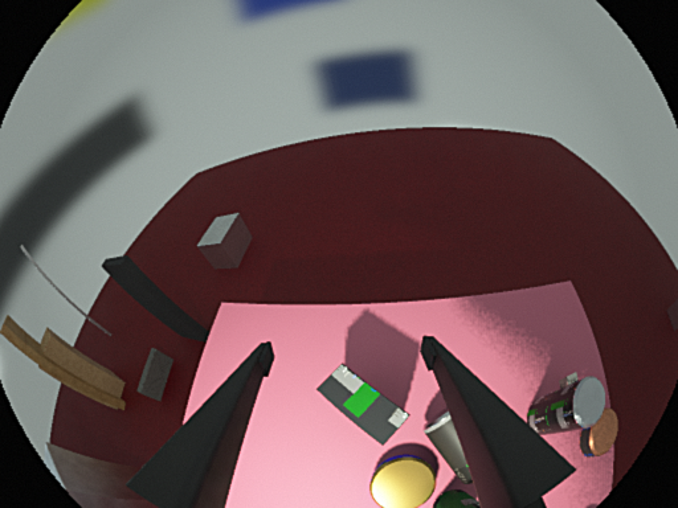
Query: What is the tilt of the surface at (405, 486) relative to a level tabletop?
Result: roughly 0 deg
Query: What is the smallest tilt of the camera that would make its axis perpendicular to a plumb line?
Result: roughly 45 deg
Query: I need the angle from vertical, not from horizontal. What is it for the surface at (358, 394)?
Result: roughly 90 deg
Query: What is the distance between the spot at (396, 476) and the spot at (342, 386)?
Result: roughly 16cm
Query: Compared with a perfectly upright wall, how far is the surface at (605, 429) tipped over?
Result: roughly 90 deg
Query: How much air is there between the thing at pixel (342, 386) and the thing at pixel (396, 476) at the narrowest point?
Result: roughly 3cm
